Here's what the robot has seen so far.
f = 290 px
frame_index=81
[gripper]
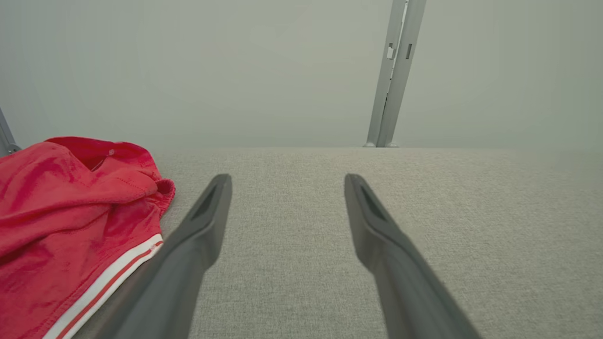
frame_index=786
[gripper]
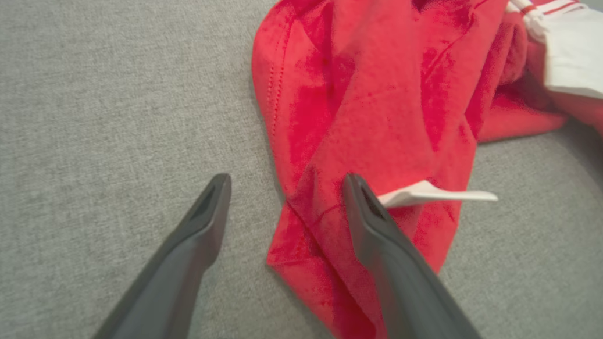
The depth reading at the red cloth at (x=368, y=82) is eleven centimetres.
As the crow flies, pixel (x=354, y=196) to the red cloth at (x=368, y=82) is five centimetres.
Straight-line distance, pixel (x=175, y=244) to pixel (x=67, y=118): nine centimetres.
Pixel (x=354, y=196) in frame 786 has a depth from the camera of nine centimetres.
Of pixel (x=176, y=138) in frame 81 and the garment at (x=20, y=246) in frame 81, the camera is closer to the garment at (x=20, y=246) in frame 81.
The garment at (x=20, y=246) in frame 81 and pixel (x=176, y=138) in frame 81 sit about fifty-nine centimetres from each other.
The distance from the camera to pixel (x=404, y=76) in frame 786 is eleven centimetres.
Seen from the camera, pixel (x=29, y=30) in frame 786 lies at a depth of thirteen centimetres.
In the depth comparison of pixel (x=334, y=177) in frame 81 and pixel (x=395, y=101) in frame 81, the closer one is pixel (x=334, y=177) in frame 81.
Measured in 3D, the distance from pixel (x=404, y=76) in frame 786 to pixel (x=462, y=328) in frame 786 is nine centimetres.
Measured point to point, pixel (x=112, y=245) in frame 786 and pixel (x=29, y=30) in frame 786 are thirteen centimetres apart.
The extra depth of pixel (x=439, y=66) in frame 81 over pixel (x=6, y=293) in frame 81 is fifty-six centimetres.
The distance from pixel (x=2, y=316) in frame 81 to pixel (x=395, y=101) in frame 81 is seventy-nine centimetres.
